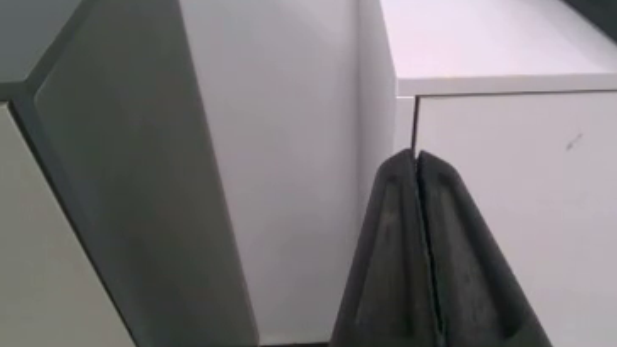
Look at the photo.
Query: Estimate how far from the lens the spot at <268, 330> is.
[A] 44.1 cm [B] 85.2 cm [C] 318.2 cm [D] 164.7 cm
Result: B
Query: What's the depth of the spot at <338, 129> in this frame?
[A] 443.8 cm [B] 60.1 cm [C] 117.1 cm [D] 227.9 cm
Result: B
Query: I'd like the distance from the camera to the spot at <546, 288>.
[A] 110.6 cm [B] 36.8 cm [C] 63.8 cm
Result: B
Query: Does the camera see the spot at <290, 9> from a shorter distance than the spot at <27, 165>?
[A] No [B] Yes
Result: A
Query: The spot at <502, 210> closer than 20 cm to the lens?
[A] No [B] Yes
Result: A
